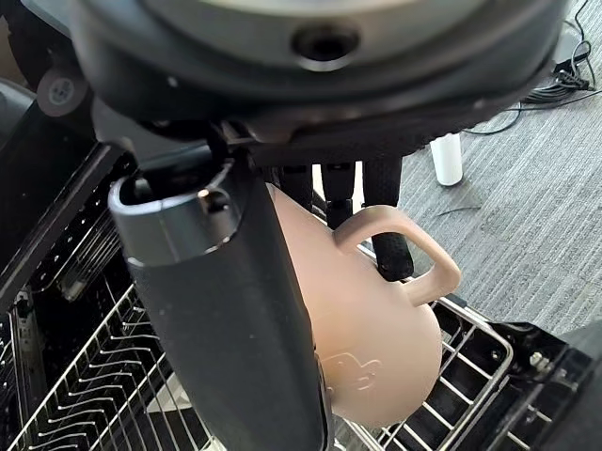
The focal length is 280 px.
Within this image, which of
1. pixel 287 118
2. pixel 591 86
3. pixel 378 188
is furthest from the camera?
pixel 591 86

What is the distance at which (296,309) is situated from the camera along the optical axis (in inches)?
2.64

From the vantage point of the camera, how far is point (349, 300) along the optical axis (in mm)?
111

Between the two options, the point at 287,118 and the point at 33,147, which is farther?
the point at 33,147

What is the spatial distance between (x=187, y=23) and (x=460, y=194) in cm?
85.0

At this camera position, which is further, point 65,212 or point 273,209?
point 65,212

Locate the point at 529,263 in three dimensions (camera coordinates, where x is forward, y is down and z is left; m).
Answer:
(0.633, 0.063, -0.510)

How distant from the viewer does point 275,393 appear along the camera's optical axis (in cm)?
6.6

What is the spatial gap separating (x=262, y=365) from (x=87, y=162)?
225mm

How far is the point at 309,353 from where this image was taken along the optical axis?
7.2 cm

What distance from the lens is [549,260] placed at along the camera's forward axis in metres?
0.617

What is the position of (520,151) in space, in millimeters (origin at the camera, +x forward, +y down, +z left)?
(733, -218, -570)

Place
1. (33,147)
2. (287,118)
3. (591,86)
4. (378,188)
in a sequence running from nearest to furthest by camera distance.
(287,118)
(378,188)
(33,147)
(591,86)

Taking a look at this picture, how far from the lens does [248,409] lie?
0.220 feet

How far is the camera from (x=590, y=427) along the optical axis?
14.7cm

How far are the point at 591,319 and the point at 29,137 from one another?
85.9 cm

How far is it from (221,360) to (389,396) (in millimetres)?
106

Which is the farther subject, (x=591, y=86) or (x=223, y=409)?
(x=591, y=86)

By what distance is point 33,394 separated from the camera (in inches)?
12.46

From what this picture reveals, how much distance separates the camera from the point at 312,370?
7.2 cm

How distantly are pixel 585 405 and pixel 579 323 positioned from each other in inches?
22.17

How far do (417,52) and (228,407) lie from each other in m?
0.080

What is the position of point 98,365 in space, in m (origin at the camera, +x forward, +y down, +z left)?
(0.335, 0.154, 0.241)
